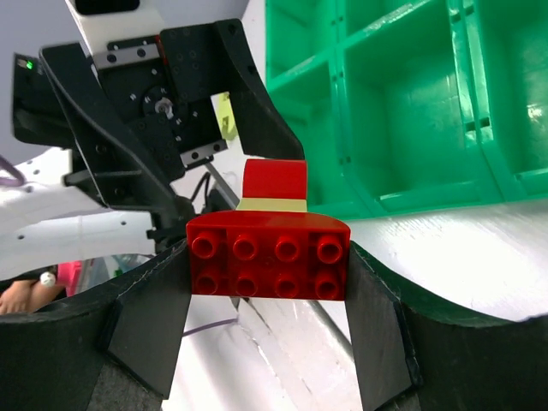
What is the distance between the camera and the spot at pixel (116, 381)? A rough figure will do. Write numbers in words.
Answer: Three inches.
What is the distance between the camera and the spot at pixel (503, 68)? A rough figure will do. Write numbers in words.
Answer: Eleven inches.
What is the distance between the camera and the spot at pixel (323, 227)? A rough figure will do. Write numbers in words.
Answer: Five inches.
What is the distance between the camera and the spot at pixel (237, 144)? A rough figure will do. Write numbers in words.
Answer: Twenty-four inches.
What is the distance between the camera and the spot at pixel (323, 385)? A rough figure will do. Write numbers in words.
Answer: Seventeen inches.
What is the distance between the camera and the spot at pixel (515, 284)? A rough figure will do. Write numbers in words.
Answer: Eleven inches.
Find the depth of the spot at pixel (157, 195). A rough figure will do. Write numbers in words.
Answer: Seven inches.
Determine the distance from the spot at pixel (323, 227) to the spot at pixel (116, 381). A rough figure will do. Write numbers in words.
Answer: Three inches.
